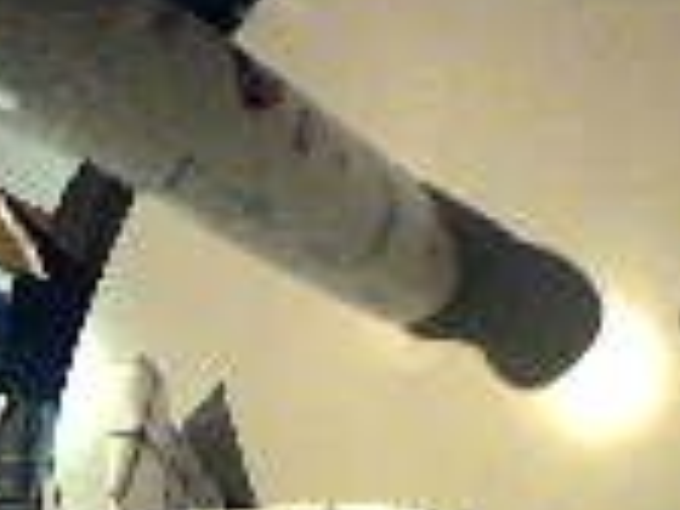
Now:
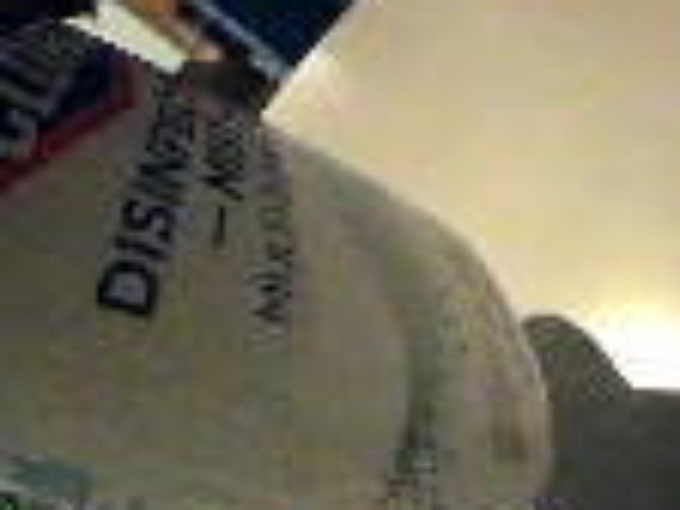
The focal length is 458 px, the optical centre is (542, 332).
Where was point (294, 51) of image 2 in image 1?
hidden
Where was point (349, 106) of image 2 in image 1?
hidden
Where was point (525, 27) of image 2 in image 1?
[353, 6]
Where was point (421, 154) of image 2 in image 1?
hidden
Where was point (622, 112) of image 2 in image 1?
[399, 40]
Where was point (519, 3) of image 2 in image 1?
out of view
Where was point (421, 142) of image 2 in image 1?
hidden
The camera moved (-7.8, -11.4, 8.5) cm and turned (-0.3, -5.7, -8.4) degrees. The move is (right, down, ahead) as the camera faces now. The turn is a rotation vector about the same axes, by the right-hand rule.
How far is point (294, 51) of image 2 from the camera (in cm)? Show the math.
Match in image 1: hidden, so can't triangulate
Depth by eye ~ 197.6 cm
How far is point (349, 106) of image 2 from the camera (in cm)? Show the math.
Match in image 1: hidden, so can't triangulate
Depth by eye ~ 32.2 cm
